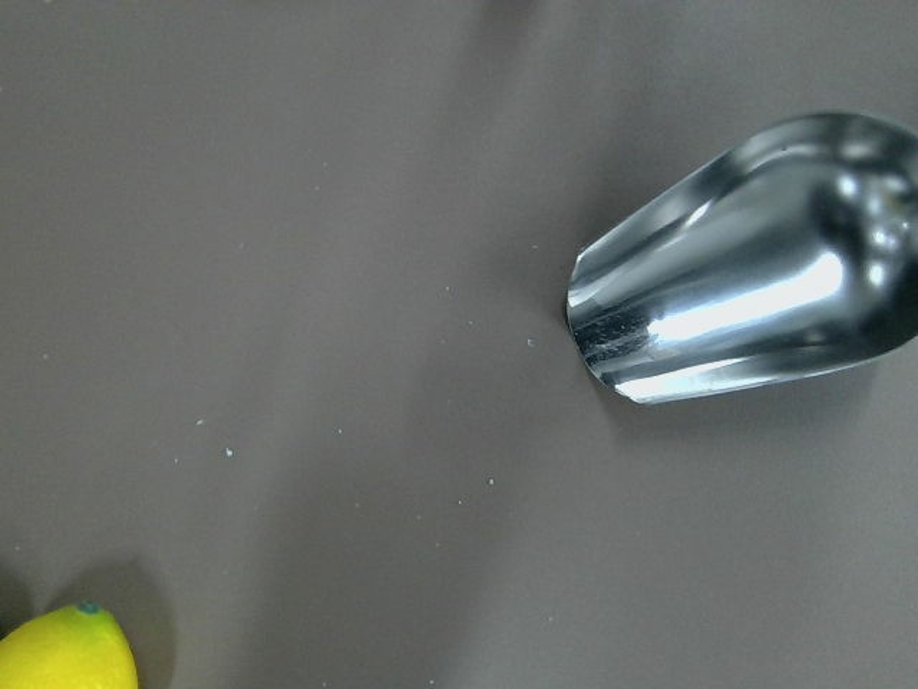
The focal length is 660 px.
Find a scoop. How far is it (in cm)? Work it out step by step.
Pixel: (766, 272)
Endpoints: (727, 152), (773, 383)
Apparent size = sqrt((773 - 727)^2 + (383 - 152)^2) = 236 px
True size: about 9.7 cm
Depth = focal length * true size / apparent size = 660 * 9.7 / 236 = 27.1 cm
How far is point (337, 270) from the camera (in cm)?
30.5
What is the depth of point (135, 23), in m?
0.326
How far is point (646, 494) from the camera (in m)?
0.284
